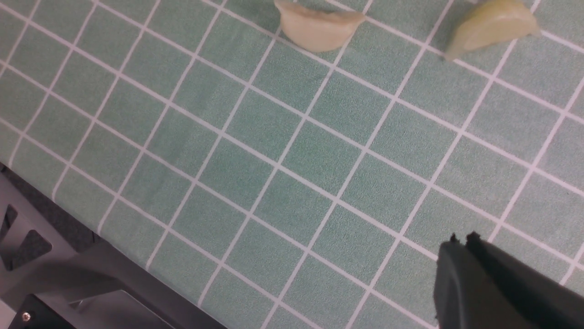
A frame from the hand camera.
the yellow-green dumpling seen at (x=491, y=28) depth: 25.2cm
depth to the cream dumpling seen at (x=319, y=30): 27.3cm
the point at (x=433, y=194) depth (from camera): 27.2cm
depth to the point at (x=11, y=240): 50.5cm
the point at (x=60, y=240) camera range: 53.8cm
